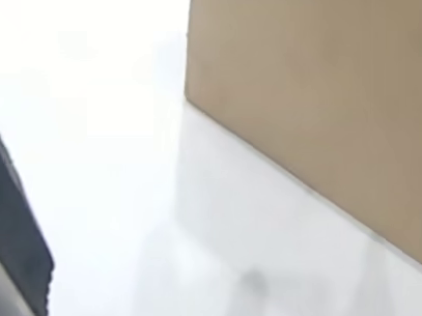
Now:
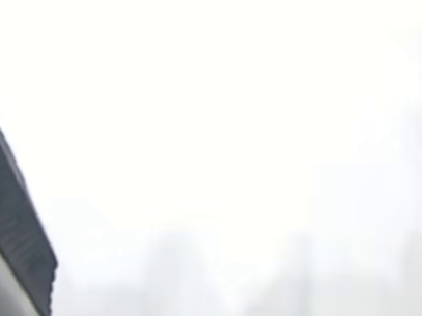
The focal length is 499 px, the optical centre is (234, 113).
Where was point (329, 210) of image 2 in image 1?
[149, 114]
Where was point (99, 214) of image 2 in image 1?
out of view
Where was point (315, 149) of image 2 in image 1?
[135, 71]
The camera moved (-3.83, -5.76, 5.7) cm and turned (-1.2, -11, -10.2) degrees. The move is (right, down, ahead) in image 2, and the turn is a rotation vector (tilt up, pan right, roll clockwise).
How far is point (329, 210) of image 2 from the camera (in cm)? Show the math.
Match in image 1: (149, 114)
Lens distortion: small
Corrected for the turn = (149, 114) rotated by (1.2, 11, 10.2) degrees = (247, 97)
Disparity in y = 97 - 210 = -113 px
Pixels from centre = 97 - 113 = -16 px
Depth = (focal length * move down - pixels from centre * move ahead) / disparity = (499 * (-5.76) - (-16) * 5.7) / (-113) = (-2874.24 - (-91.2)) / (-113) = -2783.04 / (-113) = 24.6 cm
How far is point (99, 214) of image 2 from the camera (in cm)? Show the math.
Match in image 1: out of view, so can't triangulate
Depth: about 23.5 cm
